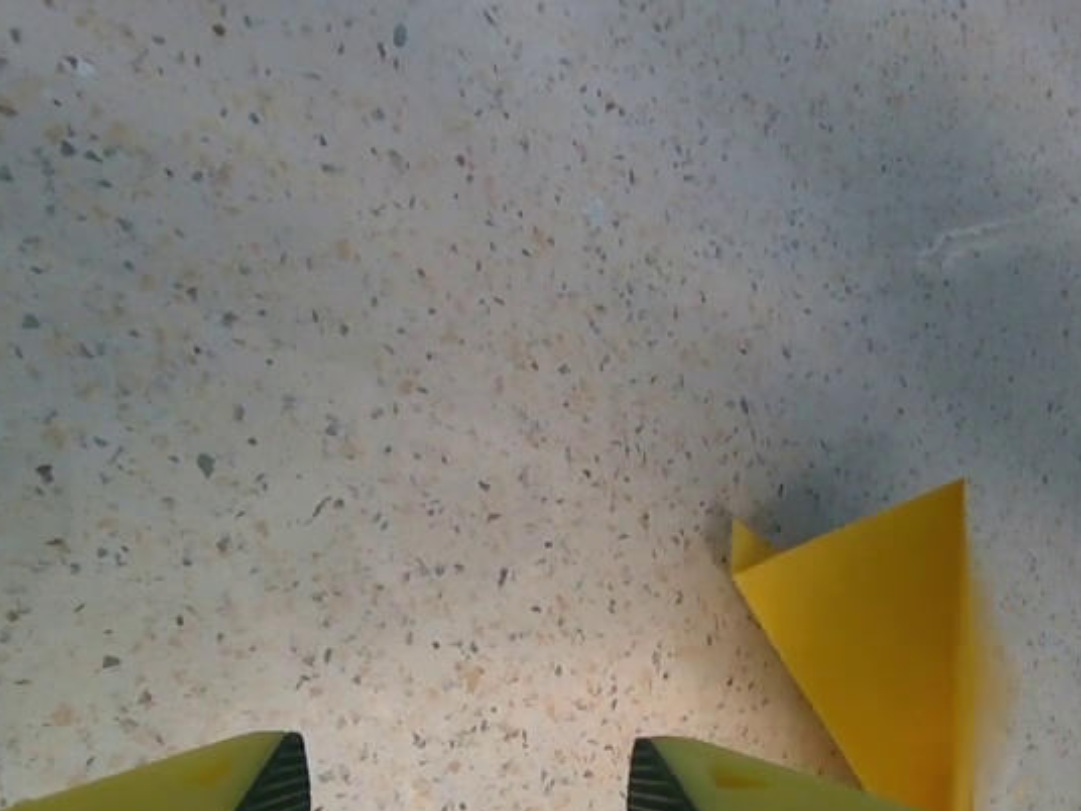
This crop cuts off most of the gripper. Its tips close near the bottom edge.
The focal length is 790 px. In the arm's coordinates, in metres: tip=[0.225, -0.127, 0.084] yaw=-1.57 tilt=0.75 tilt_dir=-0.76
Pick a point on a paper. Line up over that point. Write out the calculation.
Paper: pixel (882, 624)
Going straight down, the gripper lands at: (265, 668)
Error right in the image: about 0.165 m
Error up in the image: about 0.001 m
Image right, in the arm's axes = (cos(yaw), sin(yaw)) = (cos(-1.57), sin(-1.57)) = (0.001, -1.000)
Image up, in the arm's axes = (-sin(yaw), cos(yaw)) = (1.000, 0.001)
Move = error right * image right + error up * image up = 0.165 * (0.001, -1.000) + 0.001 * (1.000, 0.001) = (0.001, -0.165) m
Goal = tip + move = (0.225, -0.127) + (0.001, -0.165) = (0.226, -0.292) m
Length of the move = sqrt(0.001^2 + (-0.165)^2) = 0.165 m
Lined up before moving (within 0.02 m)? 0.165 >= 0.02, so no
